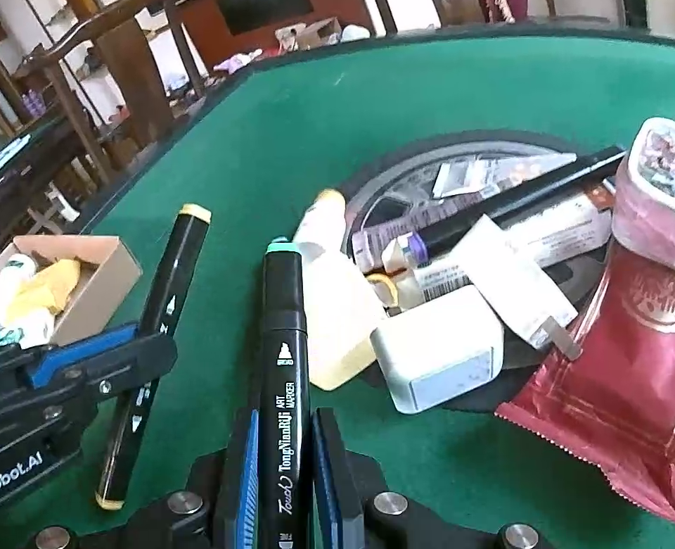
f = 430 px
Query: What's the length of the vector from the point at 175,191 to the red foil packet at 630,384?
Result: 41.2cm
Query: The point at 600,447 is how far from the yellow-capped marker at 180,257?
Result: 18.3cm
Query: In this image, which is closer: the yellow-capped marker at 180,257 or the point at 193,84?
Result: the yellow-capped marker at 180,257
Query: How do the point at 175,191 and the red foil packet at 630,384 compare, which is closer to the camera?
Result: the red foil packet at 630,384
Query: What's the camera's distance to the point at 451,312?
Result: 15.5cm
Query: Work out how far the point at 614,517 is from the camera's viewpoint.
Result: 11.5cm
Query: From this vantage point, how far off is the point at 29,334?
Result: 26.8cm
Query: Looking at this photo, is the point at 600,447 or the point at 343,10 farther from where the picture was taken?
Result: the point at 343,10
